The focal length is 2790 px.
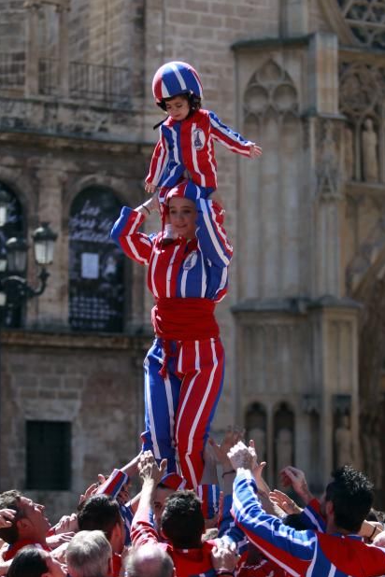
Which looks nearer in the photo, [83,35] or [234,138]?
[234,138]

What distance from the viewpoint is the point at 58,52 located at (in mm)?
43594

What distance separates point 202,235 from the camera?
1727cm

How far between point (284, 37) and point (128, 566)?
3385cm

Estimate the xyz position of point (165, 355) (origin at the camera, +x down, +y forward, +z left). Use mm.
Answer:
(417, 17445, 166)

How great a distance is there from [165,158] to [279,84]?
2710 centimetres

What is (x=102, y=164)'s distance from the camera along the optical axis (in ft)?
143

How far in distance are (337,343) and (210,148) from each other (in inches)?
1036

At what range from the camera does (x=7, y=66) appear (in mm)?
45661

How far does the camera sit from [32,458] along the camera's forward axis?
42018 mm

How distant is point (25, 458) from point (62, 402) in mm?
1081

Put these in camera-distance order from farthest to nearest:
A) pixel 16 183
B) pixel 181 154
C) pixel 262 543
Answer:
pixel 16 183 → pixel 181 154 → pixel 262 543

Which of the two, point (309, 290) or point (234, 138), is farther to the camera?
point (309, 290)

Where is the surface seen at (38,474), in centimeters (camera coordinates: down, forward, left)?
(279, 4189, 230)

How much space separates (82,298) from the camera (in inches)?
1705

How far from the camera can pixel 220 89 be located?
4452 cm

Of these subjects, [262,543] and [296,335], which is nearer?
[262,543]

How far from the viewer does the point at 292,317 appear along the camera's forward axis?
145ft

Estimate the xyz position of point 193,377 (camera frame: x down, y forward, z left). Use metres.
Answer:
(0.55, 17.34, -0.01)

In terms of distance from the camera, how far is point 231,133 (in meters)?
18.1

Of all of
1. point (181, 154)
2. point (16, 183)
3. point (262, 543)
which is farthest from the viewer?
point (16, 183)

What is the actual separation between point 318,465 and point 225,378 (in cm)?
198

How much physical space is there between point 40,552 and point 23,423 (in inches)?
1137
